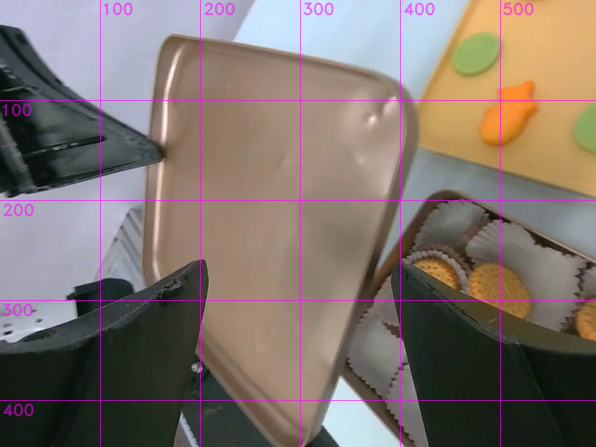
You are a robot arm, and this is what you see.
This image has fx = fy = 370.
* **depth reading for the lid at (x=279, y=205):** 7.0in
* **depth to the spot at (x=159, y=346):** 4.0in
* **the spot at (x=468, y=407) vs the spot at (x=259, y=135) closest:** the spot at (x=468, y=407)
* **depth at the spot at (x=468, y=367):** 3.2in
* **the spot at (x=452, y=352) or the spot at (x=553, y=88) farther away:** the spot at (x=553, y=88)
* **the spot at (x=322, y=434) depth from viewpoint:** 14.6in
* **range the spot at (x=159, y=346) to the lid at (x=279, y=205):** 3.7in
